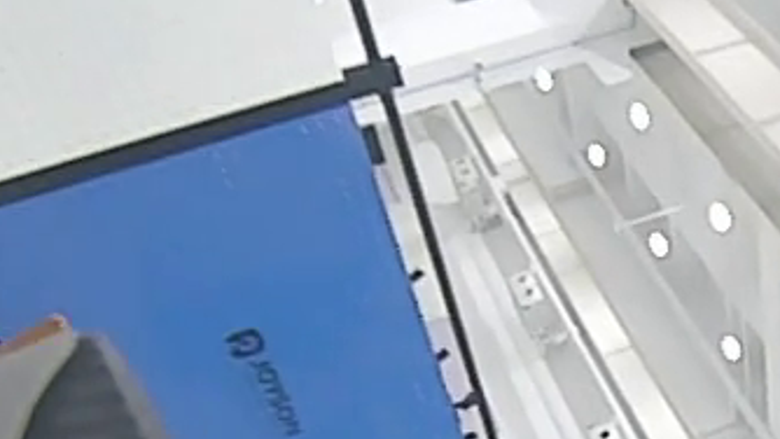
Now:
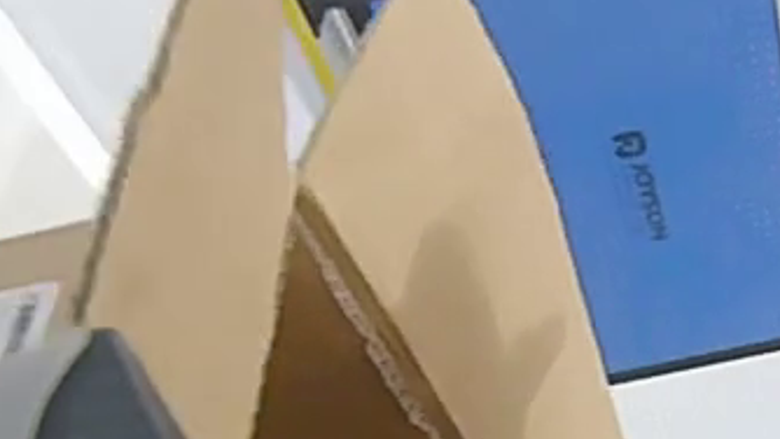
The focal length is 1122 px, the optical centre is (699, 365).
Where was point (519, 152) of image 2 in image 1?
out of view
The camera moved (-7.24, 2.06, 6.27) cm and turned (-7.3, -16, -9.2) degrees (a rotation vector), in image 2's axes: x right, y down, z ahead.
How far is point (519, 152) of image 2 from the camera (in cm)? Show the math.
Match in image 1: out of view, so can't triangulate
Estimated depth ≈ 43.2 cm
